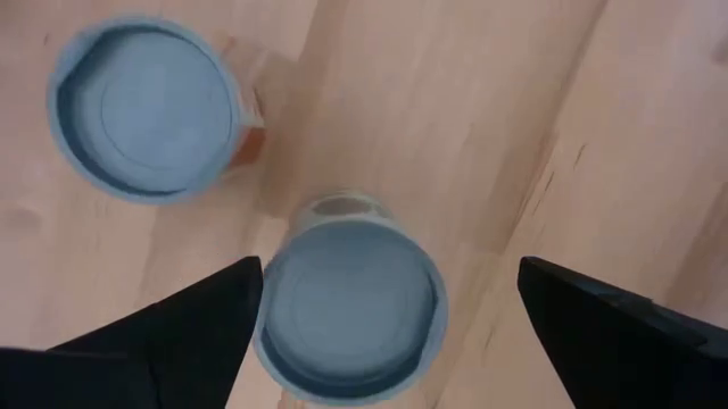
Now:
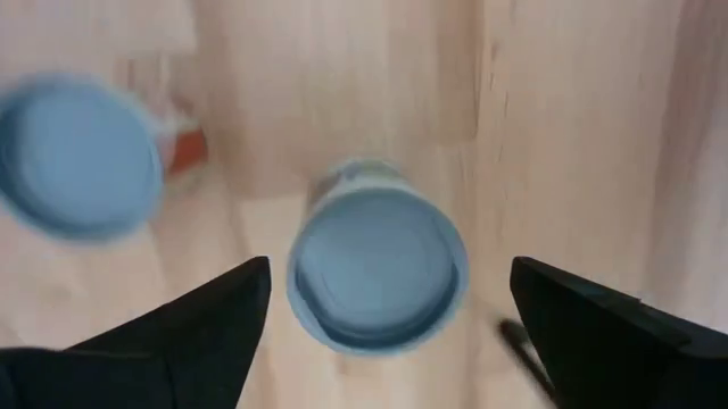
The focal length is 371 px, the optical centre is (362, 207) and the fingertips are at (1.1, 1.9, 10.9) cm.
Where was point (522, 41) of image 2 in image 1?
[574, 186]
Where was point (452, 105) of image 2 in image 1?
[494, 214]
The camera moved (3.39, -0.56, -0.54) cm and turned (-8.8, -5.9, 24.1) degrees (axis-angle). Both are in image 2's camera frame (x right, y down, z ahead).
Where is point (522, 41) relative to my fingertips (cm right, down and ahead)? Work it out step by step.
Same point in image 1: (574, 186)
Lens distortion: small
Without the rotation = (574, 186) rotated by (8.8, 5.9, -24.1) degrees = (594, 23)
Shift in x = 594 - 522 = 72 px
Pixels from centre = 594 - 362 = 232 px
Depth = (focal length * move right - pixels from centre * move ahead) / shift = (371 * 3.39 - 232 * (-0.54)) / 72 = (1257.69 - (-125.28)) / 72 = 1382.97 / 72 = 19.2 cm
Right of the camera ≈ 8.4 cm
Down from the camera ≈ -8.7 cm
Offset = (right, down, depth) - fingertips = (8.4, -8.7, 19.2) - (1.1, 1.9, 10.9) = (7.3, -10.6, 8.3) cm
Between the fingers? no
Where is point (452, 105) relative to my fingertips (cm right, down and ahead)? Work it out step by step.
Same point in image 1: (494, 214)
Lens distortion: small
Without the rotation = (494, 214) rotated by (8.8, 5.9, -24.1) degrees = (519, 91)
Shift in x = 519 - 452 = 67 px
Pixels from centre = 519 - 362 = 157 px
Depth = (focal length * move right - pixels from centre * move ahead) / shift = (371 * 3.39 - 157 * (-0.54)) / 67 = (1257.69 - (-84.78)) / 67 = 1342.47 / 67 = 20.0 cm
Right of the camera = (x - centre x) * depth / focal length = (452 - 362) * 20.0 / 371 = 4.9 cm
Down from the camera = (y - centre y) * depth / focal length = (105 - 207) * 20.0 / 371 = -5.5 cm
Offset = (right, down, depth) - fingertips = (4.9, -5.5, 20.0) - (1.1, 1.9, 10.9) = (3.8, -7.4, 9.1) cm
Between the fingers? no
